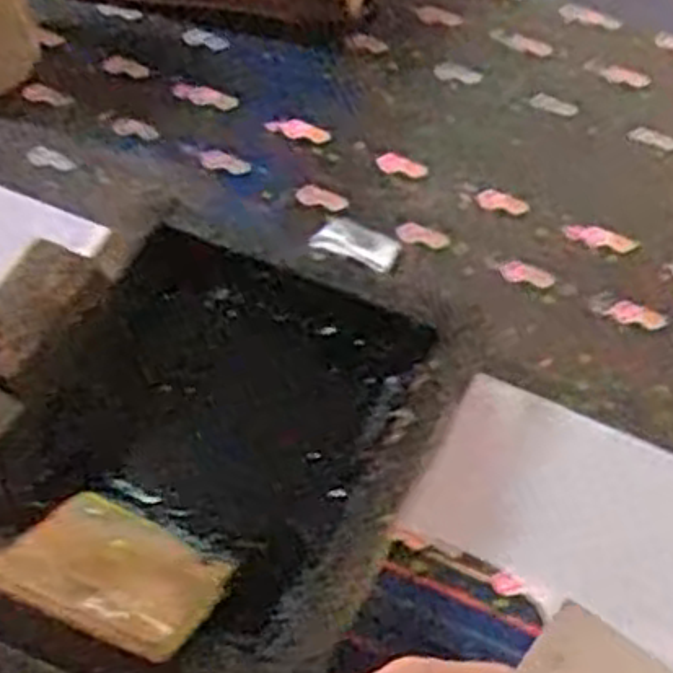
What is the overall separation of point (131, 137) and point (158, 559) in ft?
1.095

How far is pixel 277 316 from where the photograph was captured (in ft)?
2.267

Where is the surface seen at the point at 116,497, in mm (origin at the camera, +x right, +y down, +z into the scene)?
(-126, 93, 634)

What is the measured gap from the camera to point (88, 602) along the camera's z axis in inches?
21.25

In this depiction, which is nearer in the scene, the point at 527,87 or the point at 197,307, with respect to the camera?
the point at 197,307

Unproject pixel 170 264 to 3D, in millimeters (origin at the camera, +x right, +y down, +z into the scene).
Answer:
(-103, -44, 687)

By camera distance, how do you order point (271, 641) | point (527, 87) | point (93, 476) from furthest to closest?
point (527, 87) → point (93, 476) → point (271, 641)

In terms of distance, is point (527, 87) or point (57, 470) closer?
point (57, 470)

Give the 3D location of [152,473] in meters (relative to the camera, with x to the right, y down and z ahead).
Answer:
(-0.108, 0.081, 0.645)

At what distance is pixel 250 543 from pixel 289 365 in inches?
4.61

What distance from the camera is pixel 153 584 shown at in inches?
22.33

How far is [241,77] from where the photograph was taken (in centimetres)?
86.2

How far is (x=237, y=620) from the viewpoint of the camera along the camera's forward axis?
22.83 inches

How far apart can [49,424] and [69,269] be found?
0.094m

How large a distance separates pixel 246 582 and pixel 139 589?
66mm

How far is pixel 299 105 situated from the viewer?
2.737ft

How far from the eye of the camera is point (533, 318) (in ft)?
2.345

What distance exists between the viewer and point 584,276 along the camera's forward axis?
0.735 metres

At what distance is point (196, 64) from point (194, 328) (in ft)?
0.941

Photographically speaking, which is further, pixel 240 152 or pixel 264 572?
pixel 240 152

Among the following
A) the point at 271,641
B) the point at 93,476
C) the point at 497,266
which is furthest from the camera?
the point at 497,266

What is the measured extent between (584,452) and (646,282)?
13.4 centimetres

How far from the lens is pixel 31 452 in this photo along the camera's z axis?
627 mm
